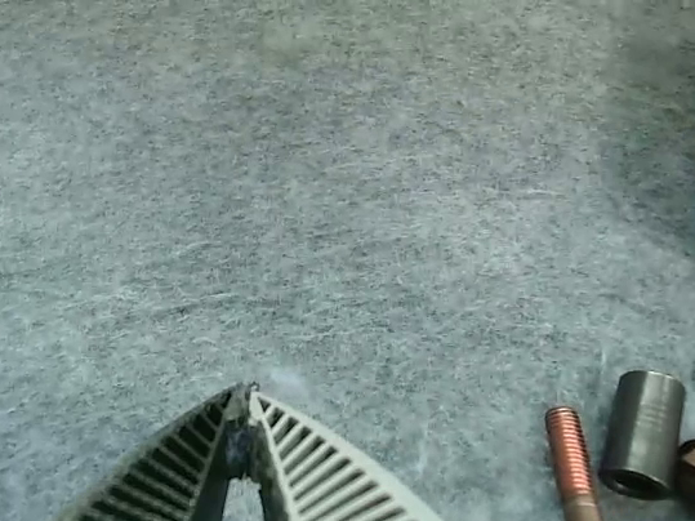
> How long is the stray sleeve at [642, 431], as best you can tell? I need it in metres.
0.037 metres
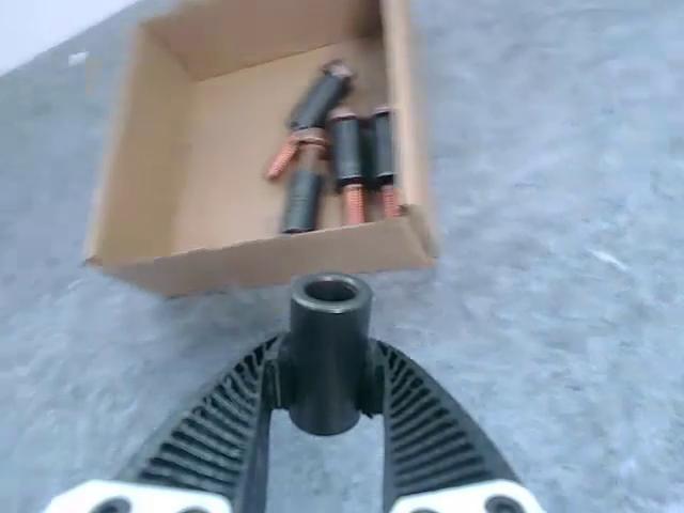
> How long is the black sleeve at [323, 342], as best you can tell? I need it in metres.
0.040 metres
